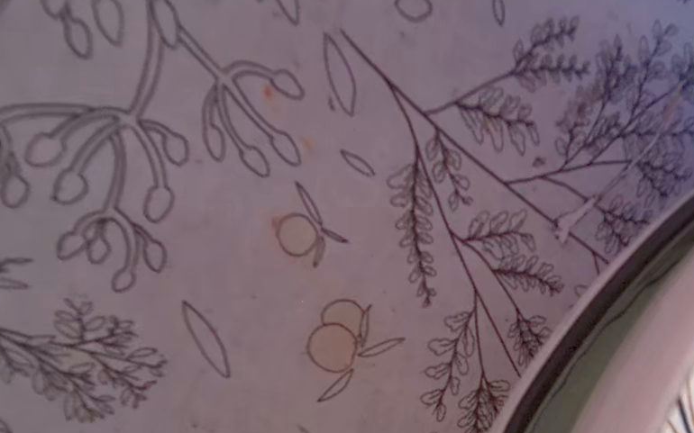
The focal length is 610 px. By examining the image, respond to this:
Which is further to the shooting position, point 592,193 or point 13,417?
point 592,193

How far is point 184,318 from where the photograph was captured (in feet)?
0.362

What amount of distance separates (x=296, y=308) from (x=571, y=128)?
6.5cm

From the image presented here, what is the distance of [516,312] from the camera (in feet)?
0.413

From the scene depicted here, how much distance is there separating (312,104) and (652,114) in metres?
0.073

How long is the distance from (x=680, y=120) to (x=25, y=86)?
12.0 centimetres

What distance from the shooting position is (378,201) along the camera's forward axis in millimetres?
116

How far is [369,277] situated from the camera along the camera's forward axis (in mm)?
117

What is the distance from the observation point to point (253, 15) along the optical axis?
10.9 centimetres

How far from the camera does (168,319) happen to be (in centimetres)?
11.0

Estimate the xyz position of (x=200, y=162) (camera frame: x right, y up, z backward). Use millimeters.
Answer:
(-22, 7, -109)

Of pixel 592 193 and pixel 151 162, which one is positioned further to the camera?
pixel 592 193

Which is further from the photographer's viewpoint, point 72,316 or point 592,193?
point 592,193

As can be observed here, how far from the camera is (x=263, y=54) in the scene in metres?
0.110

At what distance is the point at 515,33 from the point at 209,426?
8.8 centimetres

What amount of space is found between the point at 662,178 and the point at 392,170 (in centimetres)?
6.4

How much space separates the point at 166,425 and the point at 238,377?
14 millimetres

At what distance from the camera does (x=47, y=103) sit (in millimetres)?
103

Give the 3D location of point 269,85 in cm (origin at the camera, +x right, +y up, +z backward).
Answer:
(-1.1, 1.8, -11.0)

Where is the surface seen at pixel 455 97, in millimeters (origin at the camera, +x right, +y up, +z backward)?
(21, 20, -118)

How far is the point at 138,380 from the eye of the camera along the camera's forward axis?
109 mm
